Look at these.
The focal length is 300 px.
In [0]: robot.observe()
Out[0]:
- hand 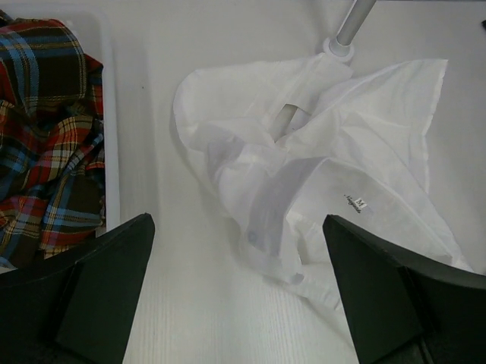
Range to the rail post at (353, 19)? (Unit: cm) 42.9 cm
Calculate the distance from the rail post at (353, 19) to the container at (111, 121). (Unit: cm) 36.7 cm
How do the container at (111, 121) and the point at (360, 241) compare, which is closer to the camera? the point at (360, 241)
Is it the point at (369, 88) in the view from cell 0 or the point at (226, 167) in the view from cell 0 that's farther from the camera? the point at (369, 88) in the view from cell 0
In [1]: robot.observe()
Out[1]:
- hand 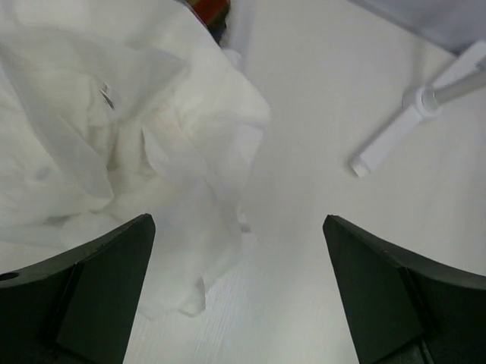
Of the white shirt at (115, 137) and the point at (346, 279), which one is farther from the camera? the white shirt at (115, 137)
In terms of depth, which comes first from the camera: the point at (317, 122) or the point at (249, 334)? the point at (249, 334)
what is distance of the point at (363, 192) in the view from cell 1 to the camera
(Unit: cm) 45.1 cm
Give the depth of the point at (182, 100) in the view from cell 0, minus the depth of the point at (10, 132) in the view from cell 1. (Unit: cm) 25.3 cm
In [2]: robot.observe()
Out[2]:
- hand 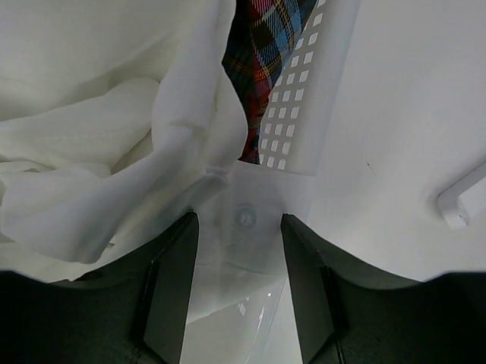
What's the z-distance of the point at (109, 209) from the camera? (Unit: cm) 11.7 cm
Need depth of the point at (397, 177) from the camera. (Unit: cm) 29.3 cm
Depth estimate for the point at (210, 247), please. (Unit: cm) 14.9 cm
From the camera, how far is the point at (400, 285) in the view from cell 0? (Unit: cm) 8.1 cm
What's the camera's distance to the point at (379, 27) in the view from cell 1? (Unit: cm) 50.7 cm
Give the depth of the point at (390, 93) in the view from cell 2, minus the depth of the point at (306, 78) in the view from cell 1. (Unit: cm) -17.7 cm
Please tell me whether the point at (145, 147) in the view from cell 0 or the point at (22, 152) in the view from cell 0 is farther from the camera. the point at (145, 147) in the view from cell 0
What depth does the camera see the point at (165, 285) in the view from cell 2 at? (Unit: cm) 8.8 cm
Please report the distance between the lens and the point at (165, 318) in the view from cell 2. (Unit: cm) 8.9 cm
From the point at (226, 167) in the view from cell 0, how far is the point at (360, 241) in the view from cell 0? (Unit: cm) 21.7 cm
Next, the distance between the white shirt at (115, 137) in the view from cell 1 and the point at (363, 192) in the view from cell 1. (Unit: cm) 36.1 cm
